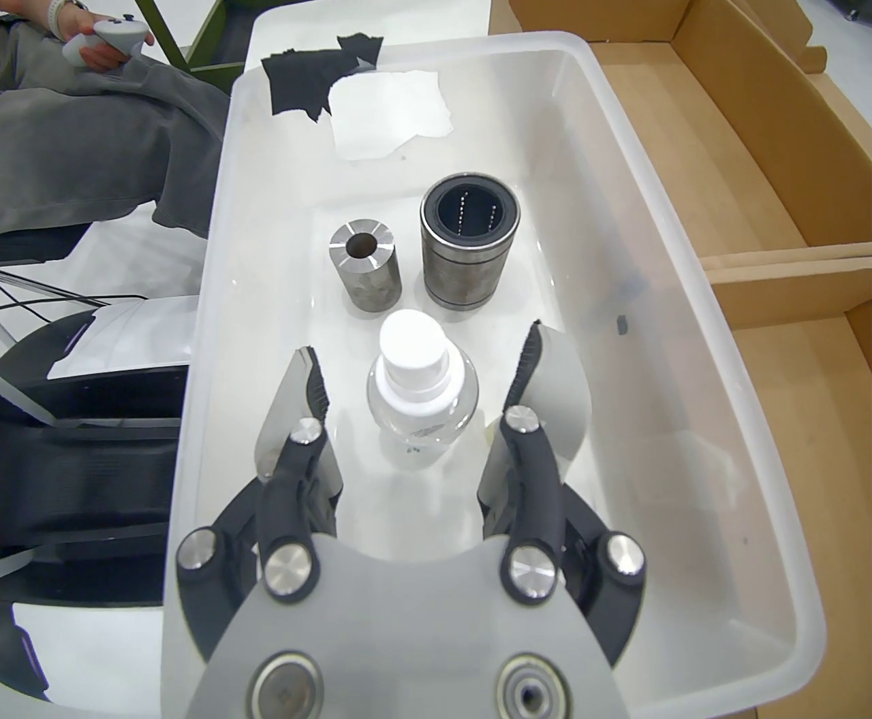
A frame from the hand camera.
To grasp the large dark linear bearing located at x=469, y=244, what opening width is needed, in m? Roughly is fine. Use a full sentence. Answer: Edge to edge, the large dark linear bearing located at x=469, y=244 spans 0.05 meters.
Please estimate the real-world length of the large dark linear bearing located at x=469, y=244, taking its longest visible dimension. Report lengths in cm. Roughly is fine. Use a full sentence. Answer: The span of the large dark linear bearing located at x=469, y=244 along its longest direction is 8 centimeters.
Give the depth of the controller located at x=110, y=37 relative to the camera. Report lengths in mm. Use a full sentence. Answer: The controller located at x=110, y=37 is at a depth of 380 millimeters.
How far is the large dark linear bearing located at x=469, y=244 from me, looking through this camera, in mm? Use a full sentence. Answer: Seen from the camera, the large dark linear bearing located at x=469, y=244 lies at a depth of 158 millimeters.
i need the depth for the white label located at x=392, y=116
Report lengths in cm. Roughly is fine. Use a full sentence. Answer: In this image, the depth of the white label located at x=392, y=116 is roughly 20 centimeters.
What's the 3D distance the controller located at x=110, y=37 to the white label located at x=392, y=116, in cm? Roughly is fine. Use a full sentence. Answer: In the real scene, the controller located at x=110, y=37 and the white label located at x=392, y=116 are separated by 52 centimeters, point to point.
